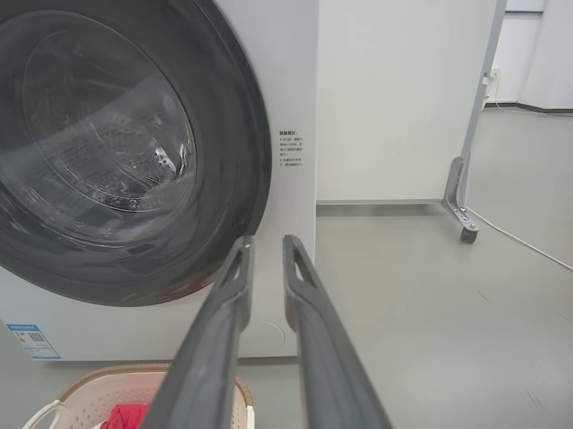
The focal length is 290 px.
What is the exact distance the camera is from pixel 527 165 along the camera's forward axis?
5.462ft

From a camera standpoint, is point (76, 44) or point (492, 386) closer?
point (76, 44)

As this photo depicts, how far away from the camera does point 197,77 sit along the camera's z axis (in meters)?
0.35

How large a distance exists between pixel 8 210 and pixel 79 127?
0.16m

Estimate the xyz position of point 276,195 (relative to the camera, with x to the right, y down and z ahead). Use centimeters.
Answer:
(-1.5, -2.8, 43.2)

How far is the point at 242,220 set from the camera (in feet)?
1.38

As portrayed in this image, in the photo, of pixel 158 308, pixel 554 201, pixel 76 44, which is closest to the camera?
pixel 76 44

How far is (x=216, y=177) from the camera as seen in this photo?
40.2 cm

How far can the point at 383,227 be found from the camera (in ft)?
3.76

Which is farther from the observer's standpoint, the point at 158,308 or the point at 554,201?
the point at 554,201

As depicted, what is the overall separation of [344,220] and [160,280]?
886mm

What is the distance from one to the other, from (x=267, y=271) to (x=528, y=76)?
12.832ft

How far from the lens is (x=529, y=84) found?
10.064ft

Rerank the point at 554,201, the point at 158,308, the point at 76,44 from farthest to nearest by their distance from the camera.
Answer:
the point at 554,201 > the point at 158,308 > the point at 76,44

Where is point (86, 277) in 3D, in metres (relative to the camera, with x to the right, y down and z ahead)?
(-0.316, 0.100, 0.446)

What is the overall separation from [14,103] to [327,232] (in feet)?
3.08

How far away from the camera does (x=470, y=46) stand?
890mm

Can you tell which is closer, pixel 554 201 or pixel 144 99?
pixel 144 99

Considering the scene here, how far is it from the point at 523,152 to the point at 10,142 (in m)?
2.42

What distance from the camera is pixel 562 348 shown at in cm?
61.7

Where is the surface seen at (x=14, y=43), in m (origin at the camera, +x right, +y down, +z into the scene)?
(-0.320, -0.202, 0.337)

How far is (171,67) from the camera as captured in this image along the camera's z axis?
0.35 meters

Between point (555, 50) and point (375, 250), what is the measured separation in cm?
333.0
